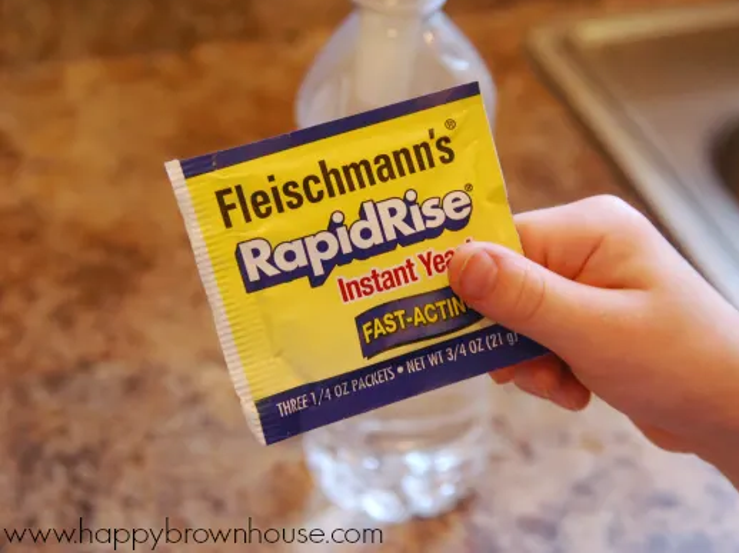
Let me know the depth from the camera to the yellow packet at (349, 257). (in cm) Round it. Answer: About 35 centimeters.
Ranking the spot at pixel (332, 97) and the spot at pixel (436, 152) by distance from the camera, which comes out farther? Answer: The spot at pixel (332, 97) is the farther one.
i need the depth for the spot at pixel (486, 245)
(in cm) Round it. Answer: It's about 35 centimeters away.
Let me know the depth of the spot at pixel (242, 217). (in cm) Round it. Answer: The depth is 34 centimeters.
